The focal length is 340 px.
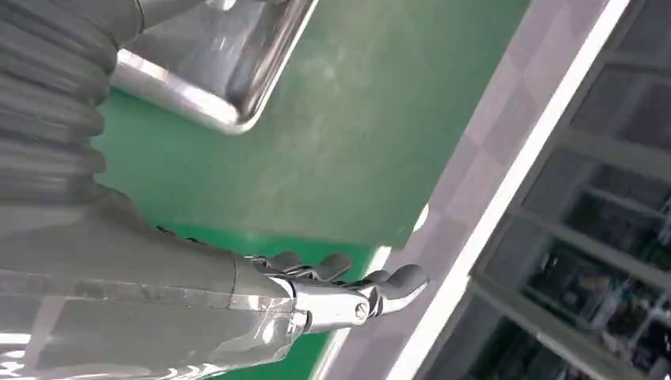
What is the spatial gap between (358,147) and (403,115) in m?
0.086

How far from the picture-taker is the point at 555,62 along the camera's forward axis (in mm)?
2065

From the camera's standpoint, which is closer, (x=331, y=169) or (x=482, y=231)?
(x=331, y=169)

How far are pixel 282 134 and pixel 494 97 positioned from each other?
1781 millimetres

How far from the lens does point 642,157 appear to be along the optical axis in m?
2.007

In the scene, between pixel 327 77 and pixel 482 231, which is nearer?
pixel 327 77

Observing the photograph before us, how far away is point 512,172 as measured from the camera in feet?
7.642

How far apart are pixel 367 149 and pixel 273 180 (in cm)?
14.2

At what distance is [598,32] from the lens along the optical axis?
2.127 m

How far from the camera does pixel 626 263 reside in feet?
6.468

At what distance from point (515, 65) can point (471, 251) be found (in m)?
1.256

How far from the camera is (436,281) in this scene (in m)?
2.387

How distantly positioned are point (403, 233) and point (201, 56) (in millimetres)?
470

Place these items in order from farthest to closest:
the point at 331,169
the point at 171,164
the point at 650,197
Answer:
the point at 650,197 → the point at 331,169 → the point at 171,164

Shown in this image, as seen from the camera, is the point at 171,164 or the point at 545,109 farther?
the point at 545,109

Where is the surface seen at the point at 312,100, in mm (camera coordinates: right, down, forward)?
(-27, -101, 379)

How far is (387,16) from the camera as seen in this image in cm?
38.8

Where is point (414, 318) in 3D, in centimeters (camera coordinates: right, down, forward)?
(55.7, 90.8, 244.7)

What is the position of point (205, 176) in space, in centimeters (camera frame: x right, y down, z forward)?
(-13.1, -1.6, 34.2)

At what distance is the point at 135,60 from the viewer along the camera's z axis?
0.199 meters

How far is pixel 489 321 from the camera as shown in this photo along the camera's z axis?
249.3 centimetres

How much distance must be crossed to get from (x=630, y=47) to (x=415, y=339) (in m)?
2.420

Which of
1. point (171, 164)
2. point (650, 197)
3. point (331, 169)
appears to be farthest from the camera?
point (650, 197)
